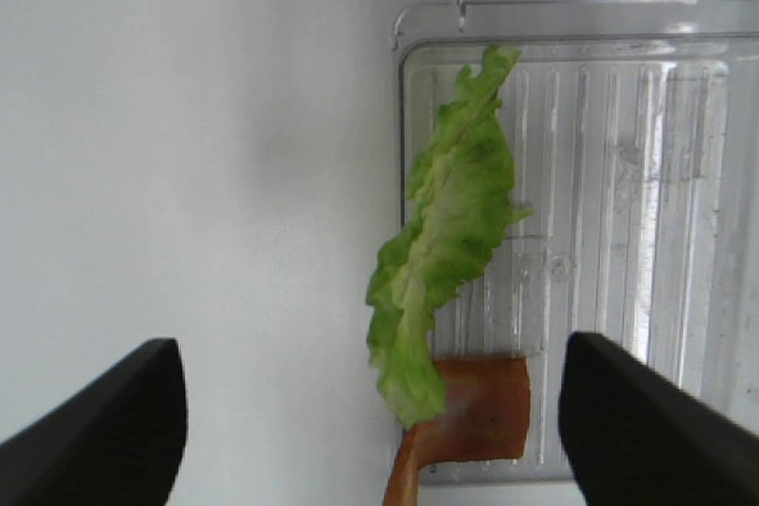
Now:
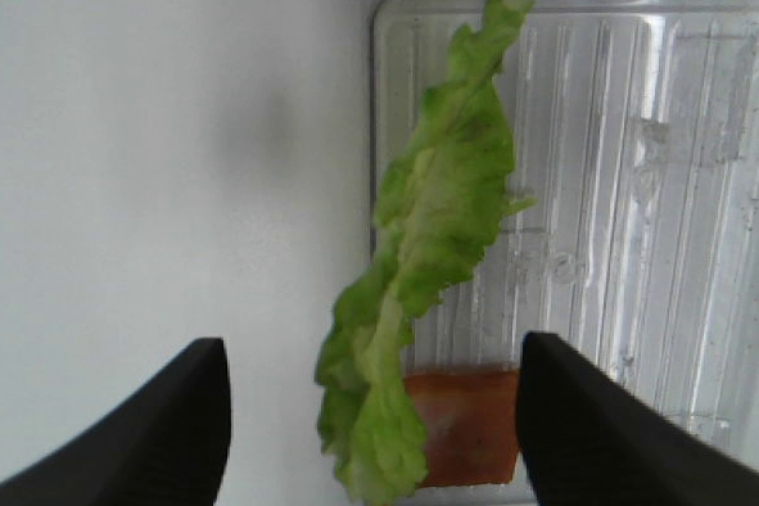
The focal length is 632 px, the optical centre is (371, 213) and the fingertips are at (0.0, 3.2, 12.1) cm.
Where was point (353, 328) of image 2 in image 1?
[392, 268]
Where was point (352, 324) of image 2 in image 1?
[391, 264]
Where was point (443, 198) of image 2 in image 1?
[457, 206]
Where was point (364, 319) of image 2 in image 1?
[399, 261]
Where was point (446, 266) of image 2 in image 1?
[461, 264]
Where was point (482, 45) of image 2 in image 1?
[480, 79]
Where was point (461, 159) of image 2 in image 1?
[471, 175]
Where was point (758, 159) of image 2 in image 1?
[716, 177]
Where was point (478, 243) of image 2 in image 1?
[487, 246]
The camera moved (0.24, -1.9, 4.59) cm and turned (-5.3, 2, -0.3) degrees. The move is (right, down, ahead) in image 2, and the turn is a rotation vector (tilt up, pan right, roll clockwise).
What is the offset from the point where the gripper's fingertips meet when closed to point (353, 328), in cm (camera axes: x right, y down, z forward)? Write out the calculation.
Same point in image 1: (392, 268)
Lens distortion: small
With the camera's turn undone = (392, 268) rotated by (5.3, -2, 0.3) degrees = (370, 209)
Shift in y = 209 − 328 = -119 px
Pixels from centre = 209 − 213 = -4 px
Depth = (focal length × move down − pixels from centre × move ahead) ÷ shift = (632 × (-1.9) − (-4) × 4.59) ÷ (-119) = (-1200.8 − (-18.36)) ÷ (-119) = -1182.44 ÷ (-119) = 9.9 cm
Right of the camera = (x − centre x) × depth ÷ focal length = (353 − 371) × 9.9 ÷ 632 = -0.3 cm
Down from the camera = (y − centre y) × depth ÷ focal length = (328 − 213) × 9.9 ÷ 632 = 1.8 cm
From the fingertips = (right, down, depth) − fingertips = (-0.3, 1.8, 9.9) − (0.0, 3.2, 12.1) = (-0.3, -1.4, -2.2) cm
Between the fingers? no
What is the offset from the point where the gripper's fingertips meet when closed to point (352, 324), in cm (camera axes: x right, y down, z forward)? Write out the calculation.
Same point in image 1: (391, 264)
Lens distortion: small
With the camera's turn undone = (391, 264) rotated by (5.3, -2, 0.3) degrees = (369, 205)
Shift in y = 205 − 324 = -119 px
Pixels from centre = 205 − 213 = -8 px
Depth = (focal length × move down − pixels from centre × move ahead) ÷ shift = (632 × (-1.9) − (-8) × 4.59) ÷ (-119) = (-1200.8 − (-36.72)) ÷ (-119) = -1164.08 ÷ (-119) = 9.8 cm
Right of the camera = (x − centre x) × depth ÷ focal length = (352 − 371) × 9.8 ÷ 632 = -0.3 cm
Down from the camera = (y − centre y) × depth ÷ focal length = (324 − 213) × 9.8 ÷ 632 = 1.7 cm
From the fingertips = (right, down, depth) − fingertips = (-0.3, 1.7, 9.8) − (0.0, 3.2, 12.1) = (-0.3, -1.5, -2.3) cm
Between the fingers? no
